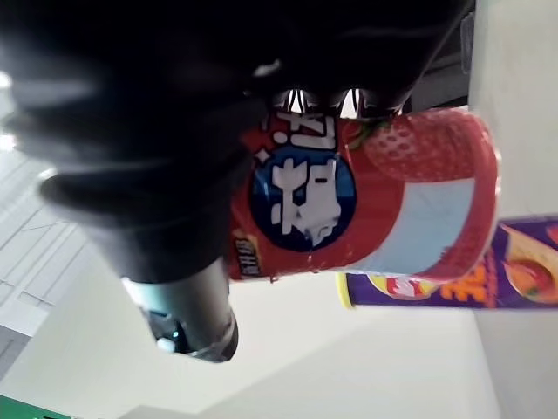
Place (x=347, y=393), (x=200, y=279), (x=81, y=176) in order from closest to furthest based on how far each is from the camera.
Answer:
(x=81, y=176), (x=200, y=279), (x=347, y=393)

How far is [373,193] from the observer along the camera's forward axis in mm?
82

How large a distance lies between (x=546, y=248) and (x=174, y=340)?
189 mm

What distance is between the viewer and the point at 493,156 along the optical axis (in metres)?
0.079

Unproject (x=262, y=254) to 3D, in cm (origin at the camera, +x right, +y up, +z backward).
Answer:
(-0.3, -1.1, -8.5)

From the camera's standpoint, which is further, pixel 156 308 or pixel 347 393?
pixel 347 393

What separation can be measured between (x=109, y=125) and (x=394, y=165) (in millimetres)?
76

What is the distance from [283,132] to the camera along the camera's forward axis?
81 mm

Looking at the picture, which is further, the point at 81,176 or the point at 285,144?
the point at 285,144

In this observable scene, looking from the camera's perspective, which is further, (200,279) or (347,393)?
(347,393)

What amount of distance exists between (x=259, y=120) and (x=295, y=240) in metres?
0.038

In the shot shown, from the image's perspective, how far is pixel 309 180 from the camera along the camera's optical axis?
0.080 metres

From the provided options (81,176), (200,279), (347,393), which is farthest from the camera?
(347,393)

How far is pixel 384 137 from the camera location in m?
0.084

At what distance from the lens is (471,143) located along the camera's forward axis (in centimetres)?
8.1

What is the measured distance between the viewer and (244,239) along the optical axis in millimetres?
83

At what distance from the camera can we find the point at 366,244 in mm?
86

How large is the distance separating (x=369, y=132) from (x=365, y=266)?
0.146 ft

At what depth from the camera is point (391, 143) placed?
84 mm

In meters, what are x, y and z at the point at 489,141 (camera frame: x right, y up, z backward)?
(0.067, 0.024, -0.080)

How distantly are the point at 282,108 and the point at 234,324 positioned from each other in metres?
0.078

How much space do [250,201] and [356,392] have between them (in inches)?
20.50

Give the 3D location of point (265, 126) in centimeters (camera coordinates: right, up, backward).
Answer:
(-0.2, 2.9, -8.0)
